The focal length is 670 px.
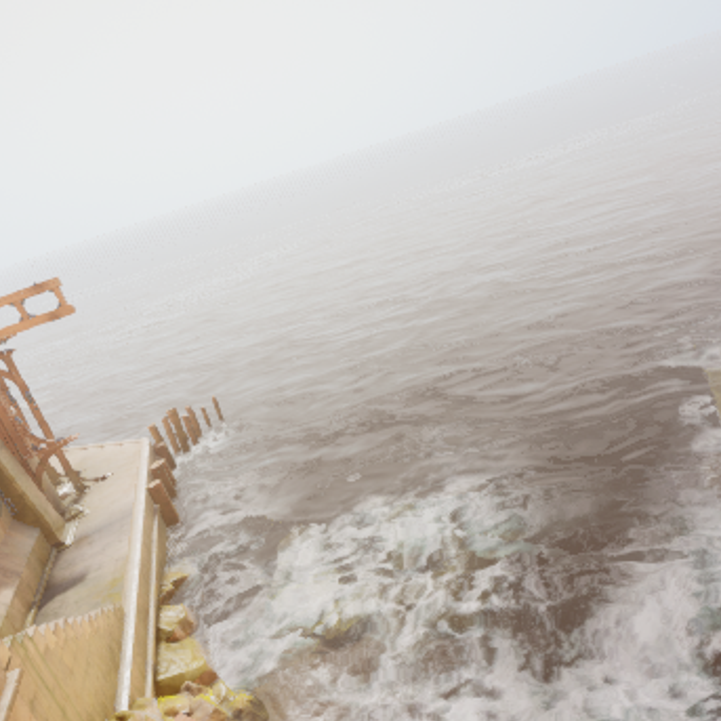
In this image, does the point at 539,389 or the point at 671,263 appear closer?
the point at 539,389

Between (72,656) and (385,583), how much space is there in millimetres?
6714

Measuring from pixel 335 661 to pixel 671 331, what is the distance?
17.4 metres

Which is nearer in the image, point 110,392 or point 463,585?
point 463,585

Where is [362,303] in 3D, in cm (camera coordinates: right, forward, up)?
(34, 4586, 387)

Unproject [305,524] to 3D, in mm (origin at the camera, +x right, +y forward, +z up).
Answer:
(-1493, 20122, -4788)

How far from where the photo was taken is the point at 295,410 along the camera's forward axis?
1200 inches

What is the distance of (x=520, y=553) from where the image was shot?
15.0 meters

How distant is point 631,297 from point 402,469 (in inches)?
563

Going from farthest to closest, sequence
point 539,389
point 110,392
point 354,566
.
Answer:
point 110,392 > point 539,389 > point 354,566

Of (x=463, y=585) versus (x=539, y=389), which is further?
(x=539, y=389)

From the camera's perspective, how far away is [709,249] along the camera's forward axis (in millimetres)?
31078

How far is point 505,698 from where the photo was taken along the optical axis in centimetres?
1158

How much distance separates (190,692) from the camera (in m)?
13.7

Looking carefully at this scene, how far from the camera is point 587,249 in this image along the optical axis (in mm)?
38976

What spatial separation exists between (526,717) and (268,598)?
25.6 feet

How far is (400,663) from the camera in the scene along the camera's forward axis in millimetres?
13064

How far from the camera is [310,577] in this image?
16866 millimetres

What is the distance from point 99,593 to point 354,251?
186ft

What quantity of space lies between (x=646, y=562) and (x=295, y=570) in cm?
855

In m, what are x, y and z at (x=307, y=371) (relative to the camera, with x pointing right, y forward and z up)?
(-2.56, 35.54, -0.53)

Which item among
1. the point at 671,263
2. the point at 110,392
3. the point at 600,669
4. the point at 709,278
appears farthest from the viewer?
the point at 110,392

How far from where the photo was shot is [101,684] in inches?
473
